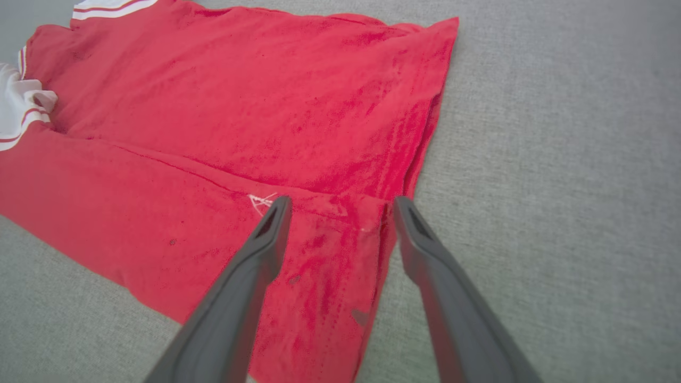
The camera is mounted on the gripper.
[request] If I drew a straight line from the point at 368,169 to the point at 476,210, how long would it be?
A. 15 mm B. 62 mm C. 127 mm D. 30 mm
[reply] B
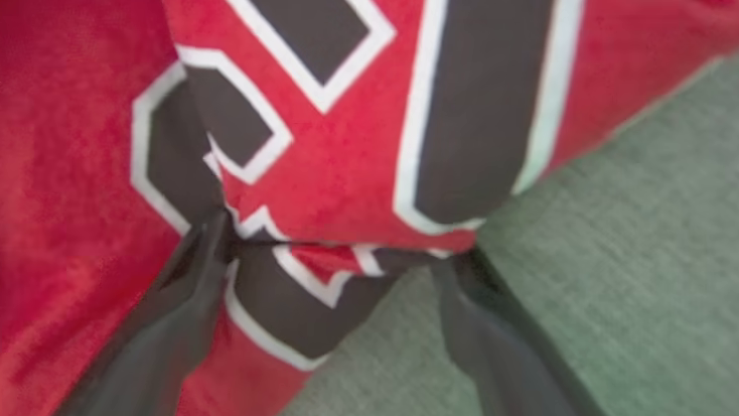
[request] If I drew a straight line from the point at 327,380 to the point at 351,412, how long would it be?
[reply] 7 mm
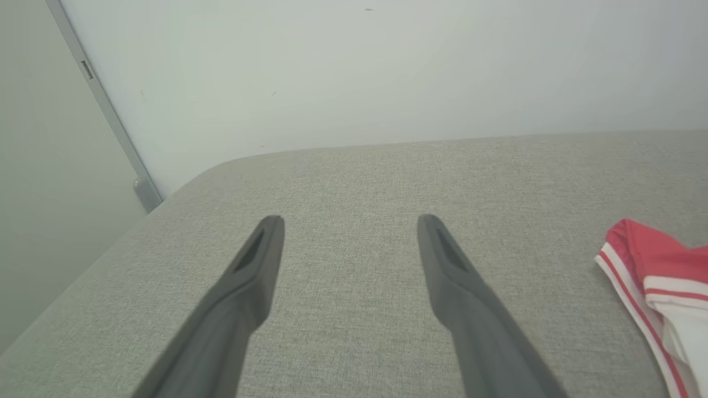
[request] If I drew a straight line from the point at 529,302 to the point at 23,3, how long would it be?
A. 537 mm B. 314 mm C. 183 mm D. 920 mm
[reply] D
